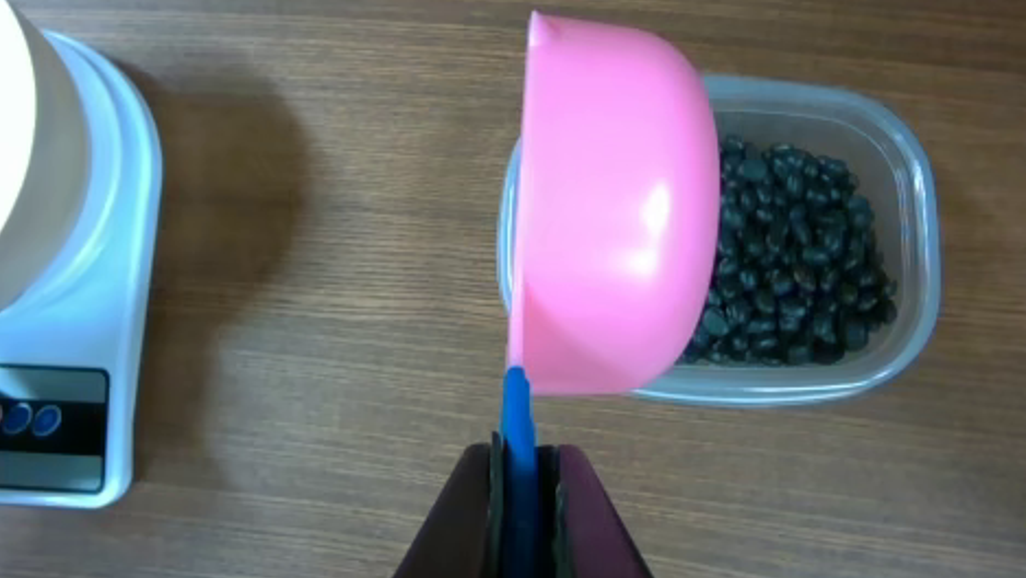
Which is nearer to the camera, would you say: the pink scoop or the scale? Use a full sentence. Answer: In the depth comparison of the pink scoop and the scale, the closer one is the pink scoop.
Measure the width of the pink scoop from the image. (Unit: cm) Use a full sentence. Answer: From the image, the width of the pink scoop is estimated at 3.1cm.
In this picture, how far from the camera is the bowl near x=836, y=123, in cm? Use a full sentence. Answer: The bowl near x=836, y=123 has a depth from the camera of 27.9cm.
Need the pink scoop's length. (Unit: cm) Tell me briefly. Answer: Physically, the pink scoop is about 5.9cm in length.
